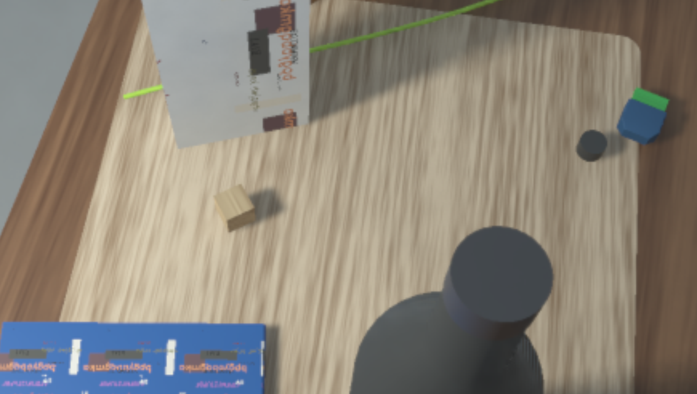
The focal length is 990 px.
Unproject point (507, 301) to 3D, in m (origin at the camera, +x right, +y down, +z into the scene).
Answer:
(0.045, 0.030, 0.282)

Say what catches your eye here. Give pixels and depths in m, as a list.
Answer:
- box (226, 5): 0.522 m
- plug (643, 117): 0.650 m
- cap (592, 146): 0.641 m

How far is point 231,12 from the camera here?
1.733 feet

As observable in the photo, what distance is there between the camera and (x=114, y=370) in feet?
1.854

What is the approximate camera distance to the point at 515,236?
29.2 centimetres

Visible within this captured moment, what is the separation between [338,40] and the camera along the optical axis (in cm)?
68.3

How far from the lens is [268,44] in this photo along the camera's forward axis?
0.562m

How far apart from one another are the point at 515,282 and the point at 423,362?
69mm

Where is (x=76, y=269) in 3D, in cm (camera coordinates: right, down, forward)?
(-16.6, 4.4, 60.1)

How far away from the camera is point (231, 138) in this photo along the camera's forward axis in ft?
2.115

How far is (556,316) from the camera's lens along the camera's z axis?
0.601 metres

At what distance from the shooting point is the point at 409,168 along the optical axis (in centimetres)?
64.1
